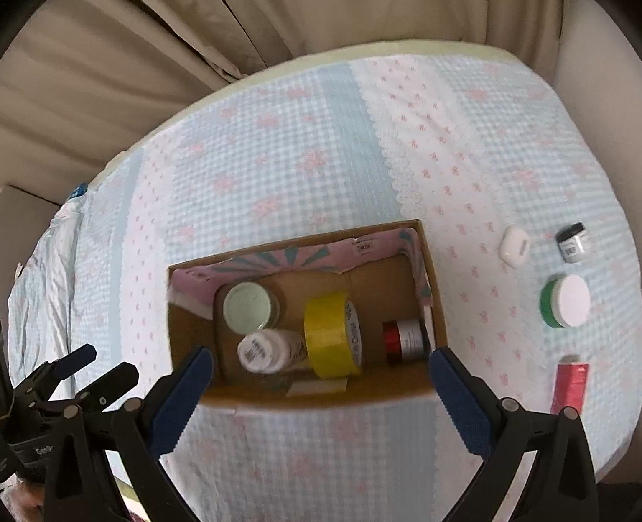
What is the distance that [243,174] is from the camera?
41.0 cm

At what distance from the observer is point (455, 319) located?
0.903ft

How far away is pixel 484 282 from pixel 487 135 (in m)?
0.246

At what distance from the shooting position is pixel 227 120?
0.462m

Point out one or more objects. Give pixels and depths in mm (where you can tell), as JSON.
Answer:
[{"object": "small black jar", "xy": [574, 243]}, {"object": "white lid", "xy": [567, 301]}, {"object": "white earbud case", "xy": [514, 246], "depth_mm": 262}, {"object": "pale green lidded jar", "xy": [246, 308], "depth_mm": 307}, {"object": "white bottle", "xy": [266, 351], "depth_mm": 232}, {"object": "red box", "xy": [570, 384]}]

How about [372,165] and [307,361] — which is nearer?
[307,361]

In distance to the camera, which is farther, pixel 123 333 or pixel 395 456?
pixel 123 333

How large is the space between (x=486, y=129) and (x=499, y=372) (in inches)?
14.56

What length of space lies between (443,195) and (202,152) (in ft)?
1.489

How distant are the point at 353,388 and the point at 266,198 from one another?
29.5cm

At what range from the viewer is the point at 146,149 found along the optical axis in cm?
53.3

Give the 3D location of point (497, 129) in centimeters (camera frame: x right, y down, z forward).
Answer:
(29.4, -22.6, 31.4)

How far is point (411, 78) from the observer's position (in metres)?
0.377

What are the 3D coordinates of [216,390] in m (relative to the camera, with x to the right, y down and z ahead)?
(-0.132, 0.161, 0.275)

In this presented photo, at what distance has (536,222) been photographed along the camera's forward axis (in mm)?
267

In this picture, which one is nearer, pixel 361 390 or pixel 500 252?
pixel 361 390

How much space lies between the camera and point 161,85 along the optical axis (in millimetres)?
475

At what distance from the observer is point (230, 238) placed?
0.383 metres
